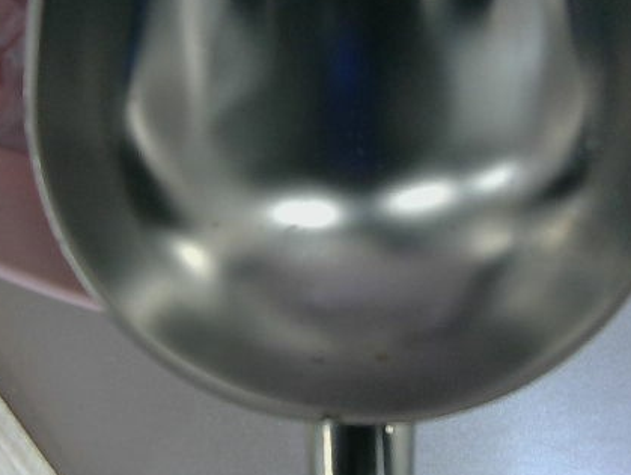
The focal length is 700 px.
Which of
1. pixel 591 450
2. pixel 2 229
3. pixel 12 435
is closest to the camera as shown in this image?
pixel 2 229

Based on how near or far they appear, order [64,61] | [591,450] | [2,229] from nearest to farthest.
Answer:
1. [64,61]
2. [2,229]
3. [591,450]

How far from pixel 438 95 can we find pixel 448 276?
30 mm

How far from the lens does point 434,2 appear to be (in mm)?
115

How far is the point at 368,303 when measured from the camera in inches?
4.48

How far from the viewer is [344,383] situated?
4.27 inches

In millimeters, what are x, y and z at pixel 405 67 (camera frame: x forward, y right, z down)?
(116, 15, -29)

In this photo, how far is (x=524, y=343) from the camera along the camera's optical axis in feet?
0.398

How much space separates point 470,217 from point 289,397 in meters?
0.042

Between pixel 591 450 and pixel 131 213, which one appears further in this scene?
pixel 591 450

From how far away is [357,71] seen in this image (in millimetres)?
116

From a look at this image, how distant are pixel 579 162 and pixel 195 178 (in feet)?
0.213

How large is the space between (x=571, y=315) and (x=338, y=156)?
51mm

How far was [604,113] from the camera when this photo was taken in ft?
0.391

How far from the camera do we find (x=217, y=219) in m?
0.116

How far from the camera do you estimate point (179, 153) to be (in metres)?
0.115

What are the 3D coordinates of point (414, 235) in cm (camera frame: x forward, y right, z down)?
(11.7, 1.6, 0.0)

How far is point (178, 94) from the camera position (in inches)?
4.49

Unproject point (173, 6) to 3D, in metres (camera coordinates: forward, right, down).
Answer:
(0.113, -0.023, -0.038)

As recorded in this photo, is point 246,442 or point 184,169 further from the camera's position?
point 246,442

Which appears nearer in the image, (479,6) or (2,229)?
(479,6)

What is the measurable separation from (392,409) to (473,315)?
22mm

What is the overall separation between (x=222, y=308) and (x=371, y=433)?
3.1cm
